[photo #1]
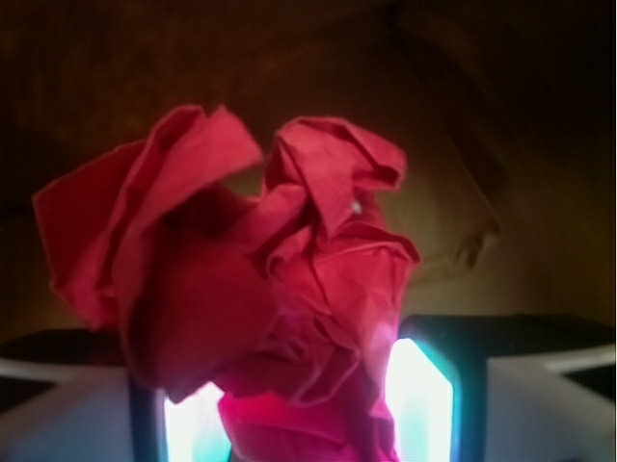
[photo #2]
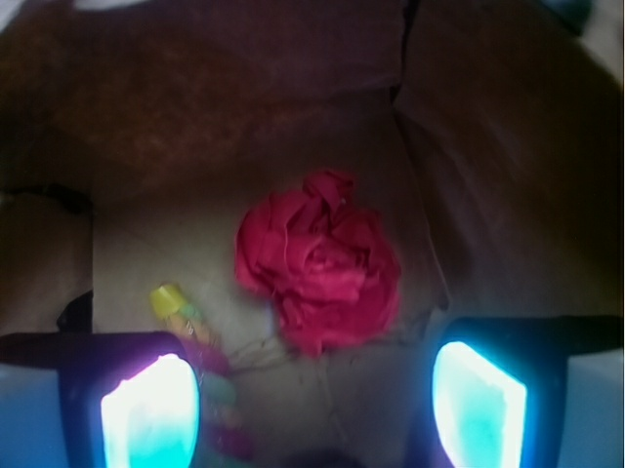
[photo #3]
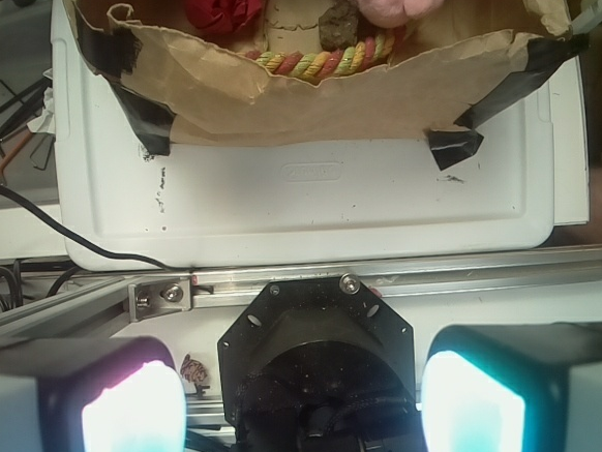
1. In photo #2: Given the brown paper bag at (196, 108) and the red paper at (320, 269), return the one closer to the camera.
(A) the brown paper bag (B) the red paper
(B)
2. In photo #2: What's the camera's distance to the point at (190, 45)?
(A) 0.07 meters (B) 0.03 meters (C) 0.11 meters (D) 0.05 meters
(C)
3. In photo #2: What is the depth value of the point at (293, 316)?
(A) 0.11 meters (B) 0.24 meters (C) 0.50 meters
(A)
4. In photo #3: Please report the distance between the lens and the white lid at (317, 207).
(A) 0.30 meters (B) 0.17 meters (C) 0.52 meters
(A)
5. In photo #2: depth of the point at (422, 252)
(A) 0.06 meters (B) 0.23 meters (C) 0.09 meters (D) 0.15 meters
(D)
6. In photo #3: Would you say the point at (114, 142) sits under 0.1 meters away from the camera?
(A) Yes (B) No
(B)
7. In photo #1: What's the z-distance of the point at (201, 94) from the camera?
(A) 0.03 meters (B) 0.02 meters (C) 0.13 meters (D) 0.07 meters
(C)
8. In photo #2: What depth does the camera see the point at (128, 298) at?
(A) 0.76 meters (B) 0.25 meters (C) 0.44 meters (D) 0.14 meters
(D)
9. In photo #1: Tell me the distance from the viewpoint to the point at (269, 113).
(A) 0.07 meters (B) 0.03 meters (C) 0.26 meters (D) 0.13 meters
(D)
